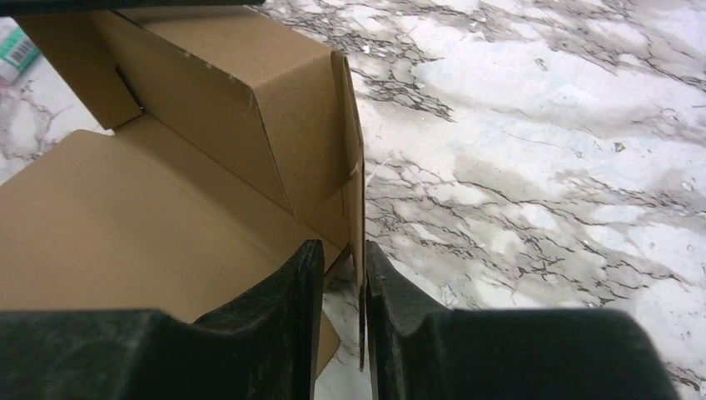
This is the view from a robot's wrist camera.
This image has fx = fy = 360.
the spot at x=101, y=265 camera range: 21 cm
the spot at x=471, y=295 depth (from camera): 19 cm
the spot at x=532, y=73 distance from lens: 25 cm
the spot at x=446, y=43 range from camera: 27 cm
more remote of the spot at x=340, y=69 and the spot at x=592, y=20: the spot at x=592, y=20
